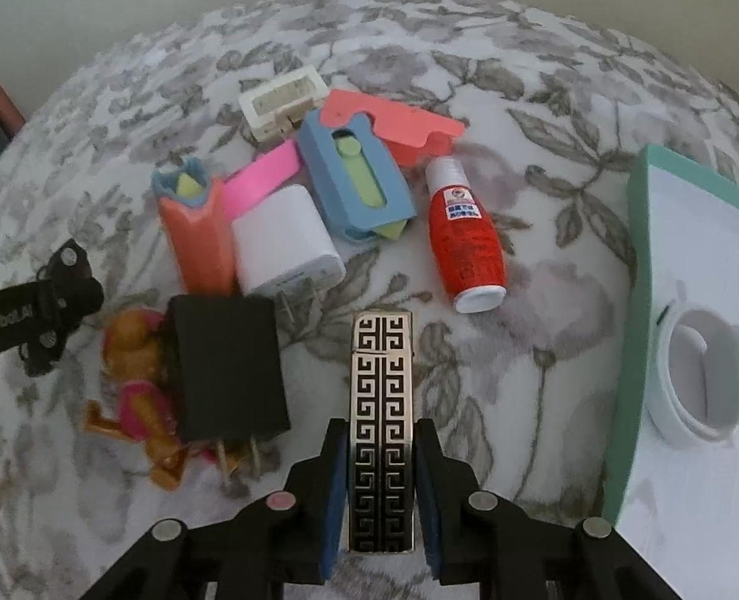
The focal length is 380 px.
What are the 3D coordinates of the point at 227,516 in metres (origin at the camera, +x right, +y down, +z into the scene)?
(-0.058, 0.086, 0.126)

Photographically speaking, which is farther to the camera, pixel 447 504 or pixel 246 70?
pixel 246 70

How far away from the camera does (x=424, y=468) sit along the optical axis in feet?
0.308

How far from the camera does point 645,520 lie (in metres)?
0.098

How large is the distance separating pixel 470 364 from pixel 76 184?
1.149 ft

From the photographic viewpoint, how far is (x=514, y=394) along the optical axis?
132 millimetres

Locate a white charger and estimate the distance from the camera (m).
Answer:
(286, 244), 0.145 m

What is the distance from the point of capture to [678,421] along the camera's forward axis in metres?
0.096

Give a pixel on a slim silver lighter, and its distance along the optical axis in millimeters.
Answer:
(382, 371), 117 millimeters

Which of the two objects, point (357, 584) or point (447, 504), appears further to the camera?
point (357, 584)

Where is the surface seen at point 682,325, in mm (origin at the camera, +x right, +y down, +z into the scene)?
(141, 8, 127)

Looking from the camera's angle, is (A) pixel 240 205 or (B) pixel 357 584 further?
(A) pixel 240 205

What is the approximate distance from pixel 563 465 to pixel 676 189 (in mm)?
158

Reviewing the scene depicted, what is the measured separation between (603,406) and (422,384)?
75mm

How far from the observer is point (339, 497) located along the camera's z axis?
0.088m

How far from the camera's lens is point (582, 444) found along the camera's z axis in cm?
11.9

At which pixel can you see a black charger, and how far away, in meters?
[224,365], 0.120 meters

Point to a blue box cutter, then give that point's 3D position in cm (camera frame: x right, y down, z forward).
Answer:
[358, 182], at (-0.5, -5.2, 16.2)

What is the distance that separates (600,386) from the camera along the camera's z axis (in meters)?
0.127

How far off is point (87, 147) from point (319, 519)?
403 millimetres

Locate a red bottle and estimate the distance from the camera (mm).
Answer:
[467, 232], 143 mm

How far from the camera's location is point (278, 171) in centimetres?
15.9
